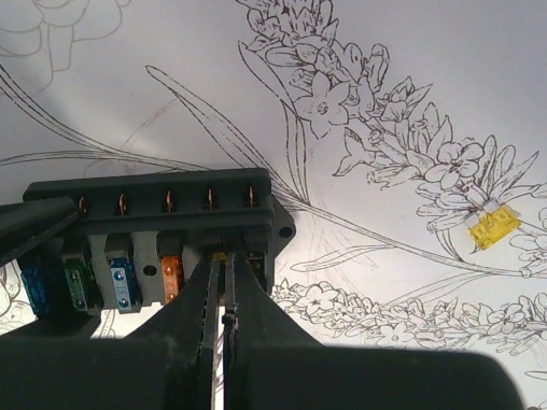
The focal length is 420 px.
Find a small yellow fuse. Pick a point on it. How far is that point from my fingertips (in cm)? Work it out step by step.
Where the fingertips would meet: pixel (211, 264), depth ≈ 14.9 cm
Small yellow fuse: pixel (498, 221), depth ≈ 18.2 cm
Ahead = object depth - fingertip depth = 18.2 - 14.9 = 3.3 cm
Right of the fingertips ≈ 12.3 cm
Down from the fingertips ≈ -1.5 cm
Total distance = √(ahead² + right² + down²) = √(3.3² + 12.3² + (-1.5)²) = 12.8 cm
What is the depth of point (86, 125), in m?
0.154
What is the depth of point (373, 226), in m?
0.182
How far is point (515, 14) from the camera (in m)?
0.142
